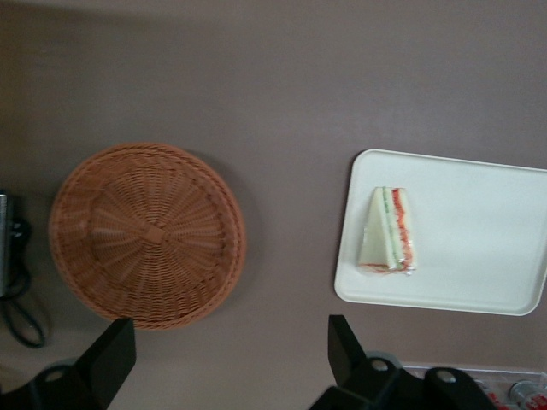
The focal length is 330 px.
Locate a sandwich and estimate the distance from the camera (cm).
(x=391, y=231), 50.6 cm
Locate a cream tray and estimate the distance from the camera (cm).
(x=479, y=255), 58.3 cm
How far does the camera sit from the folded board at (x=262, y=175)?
Can't see any folded board.
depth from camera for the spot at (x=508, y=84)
53.2 cm.
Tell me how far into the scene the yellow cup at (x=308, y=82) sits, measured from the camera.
Yellow cup not found.
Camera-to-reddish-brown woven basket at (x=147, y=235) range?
54.1 cm.
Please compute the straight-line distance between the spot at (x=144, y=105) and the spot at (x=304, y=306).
43.0 cm.
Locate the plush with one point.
Not in frame.
